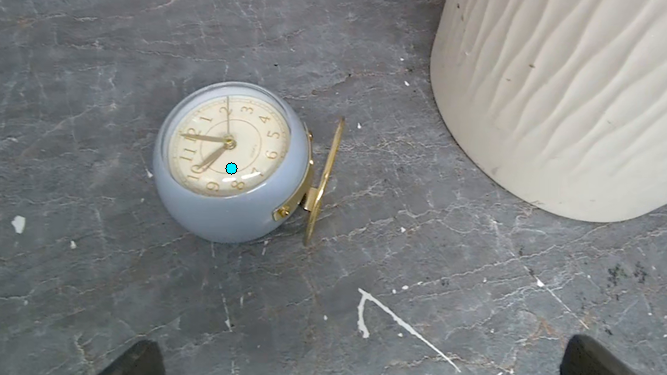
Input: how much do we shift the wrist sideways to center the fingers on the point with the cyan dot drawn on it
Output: 70 millimeters to the left
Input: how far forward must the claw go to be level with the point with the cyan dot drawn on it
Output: 131 millimeters
